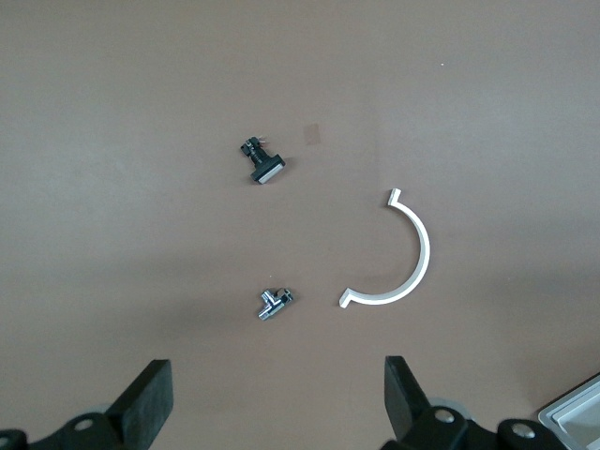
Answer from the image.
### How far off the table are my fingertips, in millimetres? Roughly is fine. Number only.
394

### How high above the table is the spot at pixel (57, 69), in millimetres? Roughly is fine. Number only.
0

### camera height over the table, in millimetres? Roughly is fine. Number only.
551

